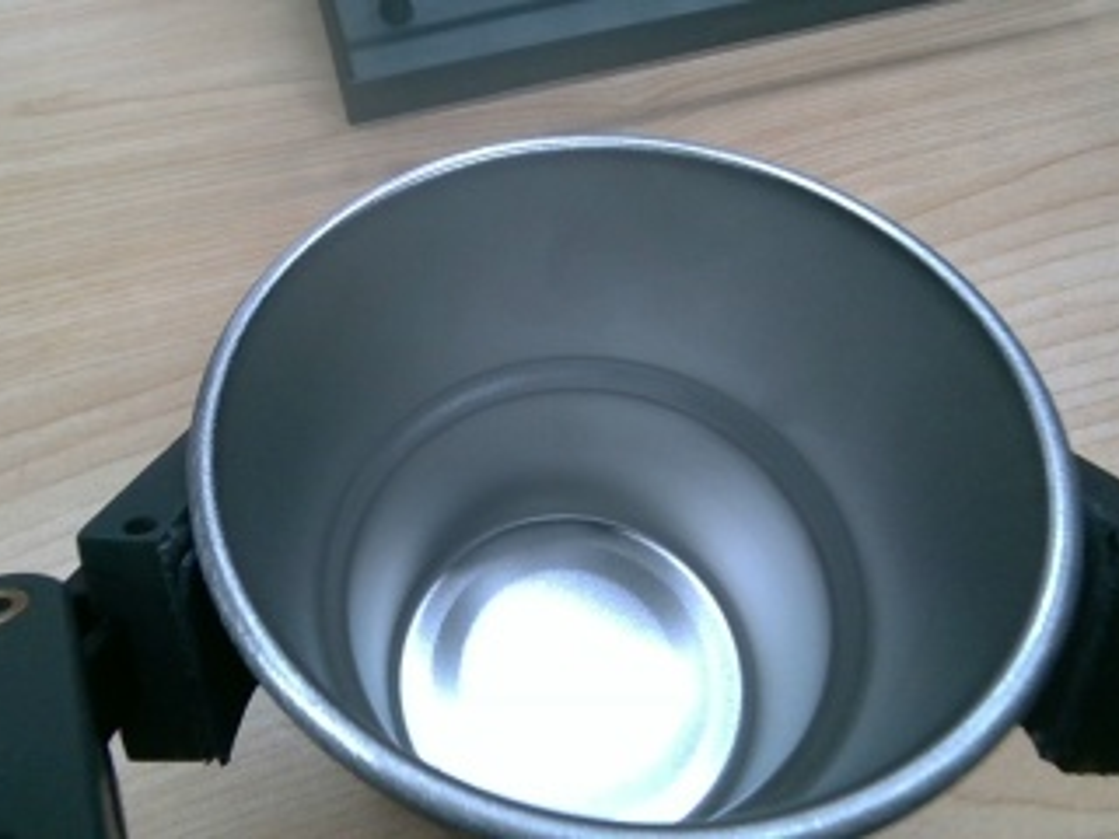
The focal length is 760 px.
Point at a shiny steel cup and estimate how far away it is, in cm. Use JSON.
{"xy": [638, 522], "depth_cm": 13.1}
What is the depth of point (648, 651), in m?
0.120
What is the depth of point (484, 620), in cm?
12.5
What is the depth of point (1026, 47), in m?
0.226
